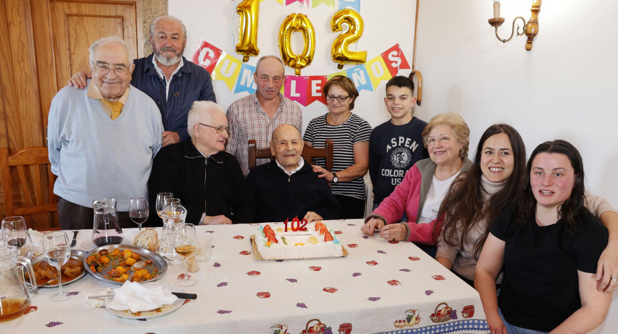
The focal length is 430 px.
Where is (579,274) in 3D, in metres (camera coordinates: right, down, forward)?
(0.98, 0.39, 1.55)

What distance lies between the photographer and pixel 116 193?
244 cm

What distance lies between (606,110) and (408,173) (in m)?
1.04

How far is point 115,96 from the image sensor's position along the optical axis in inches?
94.5

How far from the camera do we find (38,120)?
3.60 meters

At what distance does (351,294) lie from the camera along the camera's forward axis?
145cm

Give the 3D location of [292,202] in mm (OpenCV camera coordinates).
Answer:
(-107, 226, 2709)

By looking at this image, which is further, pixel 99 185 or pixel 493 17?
pixel 493 17

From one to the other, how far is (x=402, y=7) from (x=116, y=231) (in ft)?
11.3

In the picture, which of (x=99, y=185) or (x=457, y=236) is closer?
(x=457, y=236)

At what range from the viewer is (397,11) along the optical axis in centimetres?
412

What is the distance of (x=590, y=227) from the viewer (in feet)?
5.14

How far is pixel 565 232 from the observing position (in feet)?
5.25

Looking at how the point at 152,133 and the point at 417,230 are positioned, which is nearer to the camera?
the point at 417,230

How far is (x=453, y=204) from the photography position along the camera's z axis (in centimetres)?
205

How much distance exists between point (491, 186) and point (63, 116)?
90.2 inches

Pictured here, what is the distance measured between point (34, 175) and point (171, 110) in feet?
3.56

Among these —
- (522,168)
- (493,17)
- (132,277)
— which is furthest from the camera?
(493,17)

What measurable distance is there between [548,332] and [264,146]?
7.15 ft

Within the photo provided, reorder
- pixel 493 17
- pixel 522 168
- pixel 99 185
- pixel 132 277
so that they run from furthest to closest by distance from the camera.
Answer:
pixel 493 17 > pixel 99 185 > pixel 522 168 > pixel 132 277

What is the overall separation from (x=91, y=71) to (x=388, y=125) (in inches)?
79.0

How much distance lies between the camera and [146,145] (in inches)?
98.0

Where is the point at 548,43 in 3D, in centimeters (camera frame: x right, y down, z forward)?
(144, -74, 257)
